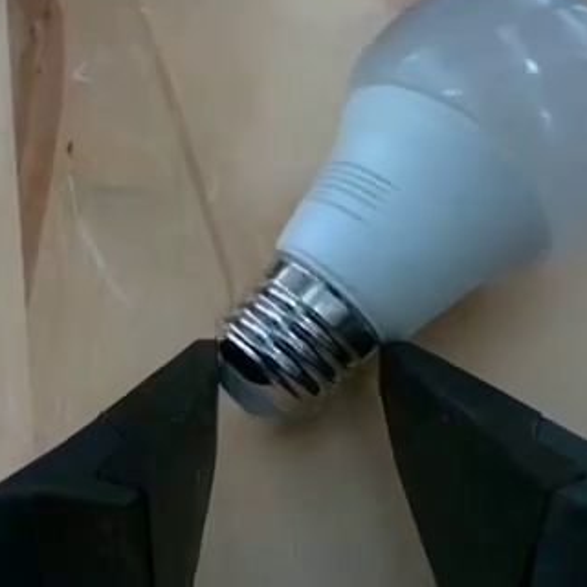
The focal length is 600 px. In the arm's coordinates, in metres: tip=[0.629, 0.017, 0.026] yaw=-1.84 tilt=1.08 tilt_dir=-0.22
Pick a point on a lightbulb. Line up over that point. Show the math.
Lightbulb: pixel (483, 171)
Spot straight below the gripper: (304, 365)
Error right in the image ≈ 0.032 m
Error up in the image ≈ 0.019 m
Image right, in the arm's axes = (cos(yaw), sin(yaw)) = (cos(-1.84), sin(-1.84)) = (-0.266, -0.964)
Image up, in the arm's axes = (-sin(yaw), cos(yaw)) = (0.964, -0.266)
Move = error right × image right + error up × image up = 0.032 × (-0.266, -0.964) + 0.019 × (0.964, -0.266) = (0.010, -0.036) m
Target = tip + move = (0.629, 0.017) + (0.010, -0.036) = (0.639, -0.019) m
Length of the move = √(0.010² + (-0.036)²) = 0.037 m
Lined up already (within 0.02 m)? 0.037 ≥ 0.02, so no
